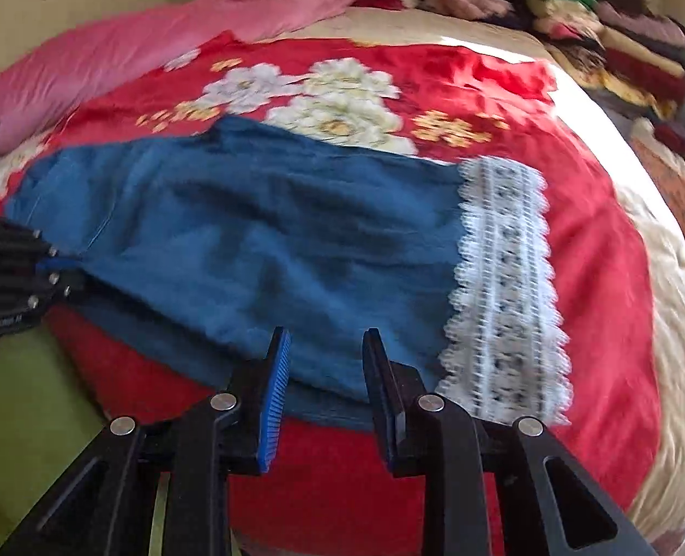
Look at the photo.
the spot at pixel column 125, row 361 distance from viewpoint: 191 millimetres
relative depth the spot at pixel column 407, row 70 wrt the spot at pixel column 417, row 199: 222 millimetres
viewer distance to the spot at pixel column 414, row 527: 133 millimetres
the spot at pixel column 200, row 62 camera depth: 586 millimetres
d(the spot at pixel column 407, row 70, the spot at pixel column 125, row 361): 542 millimetres
